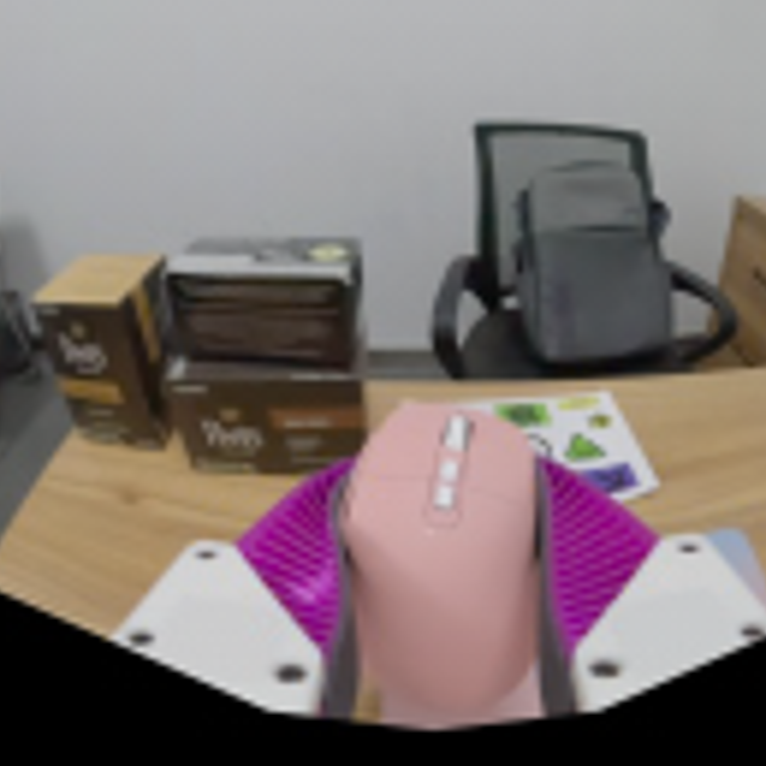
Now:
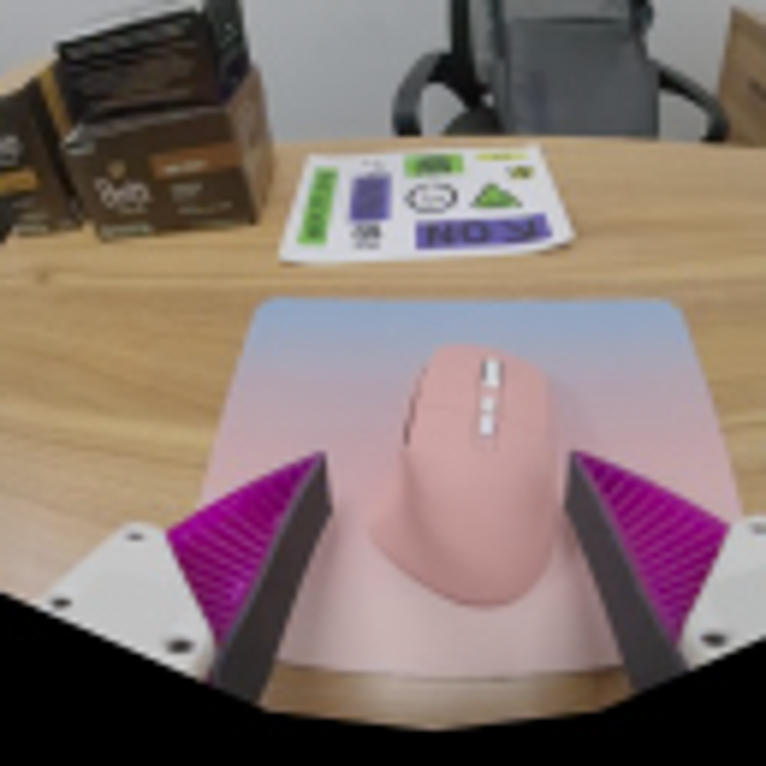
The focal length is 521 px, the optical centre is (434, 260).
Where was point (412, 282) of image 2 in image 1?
hidden
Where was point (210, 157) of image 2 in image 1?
[335, 417]
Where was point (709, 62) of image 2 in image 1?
[712, 252]
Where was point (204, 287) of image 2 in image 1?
hidden
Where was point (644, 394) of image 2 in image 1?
hidden
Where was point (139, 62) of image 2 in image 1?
[267, 316]
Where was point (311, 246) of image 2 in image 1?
hidden
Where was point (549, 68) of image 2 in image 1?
[574, 278]
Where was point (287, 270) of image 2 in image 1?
hidden
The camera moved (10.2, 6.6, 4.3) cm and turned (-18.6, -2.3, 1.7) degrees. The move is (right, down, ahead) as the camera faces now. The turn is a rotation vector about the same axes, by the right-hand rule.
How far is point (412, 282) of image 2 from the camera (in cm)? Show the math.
Match in image 1: hidden, so can't triangulate
Depth by eye ~ 33.1 cm
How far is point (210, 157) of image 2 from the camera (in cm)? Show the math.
Match in image 1: (335, 417)
Lens distortion: too large to triangulate
Depth by eye ~ 33.7 cm
